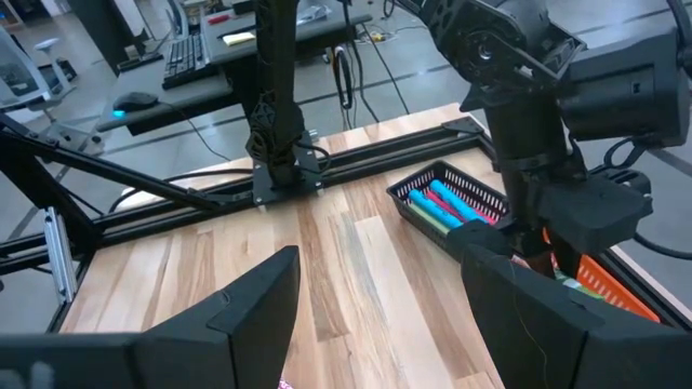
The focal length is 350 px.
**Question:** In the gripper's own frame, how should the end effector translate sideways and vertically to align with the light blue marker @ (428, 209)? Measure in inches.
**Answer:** 4.3 right; 5.7 down

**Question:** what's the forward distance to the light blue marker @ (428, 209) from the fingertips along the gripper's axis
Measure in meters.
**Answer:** 0.383

